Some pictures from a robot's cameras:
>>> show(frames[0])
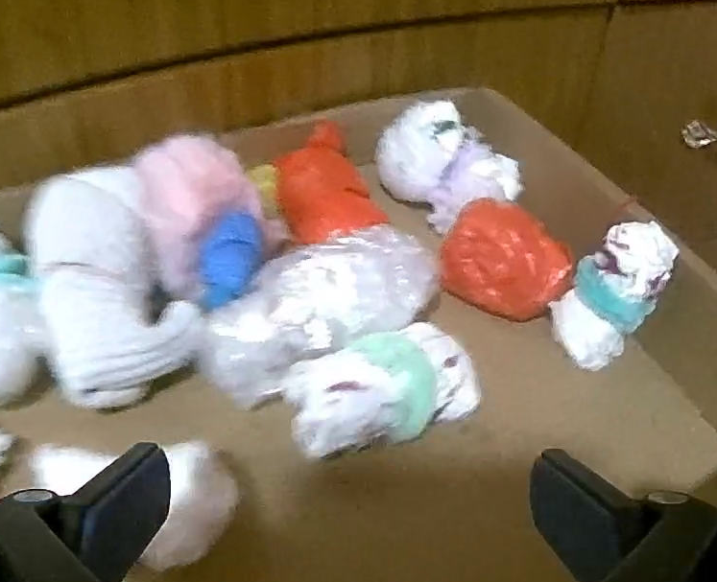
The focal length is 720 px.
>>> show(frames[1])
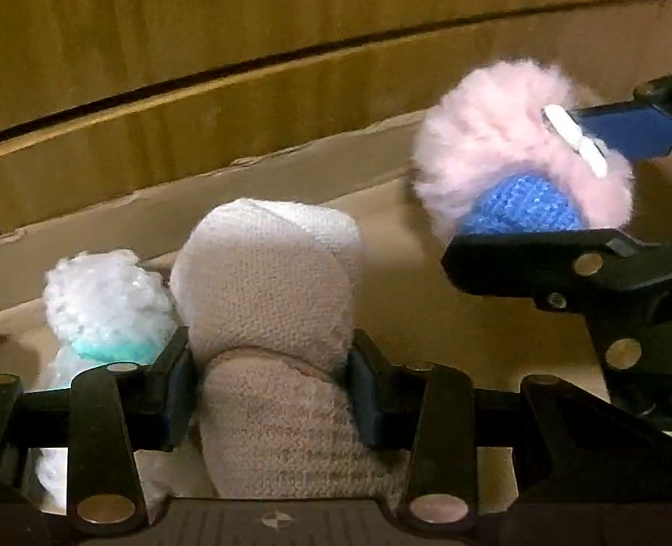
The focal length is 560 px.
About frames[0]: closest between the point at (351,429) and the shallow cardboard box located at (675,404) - the point at (351,429)
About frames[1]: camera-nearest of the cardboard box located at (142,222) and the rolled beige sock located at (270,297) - the rolled beige sock
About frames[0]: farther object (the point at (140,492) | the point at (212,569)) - the point at (212,569)
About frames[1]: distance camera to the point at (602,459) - 2.8 in
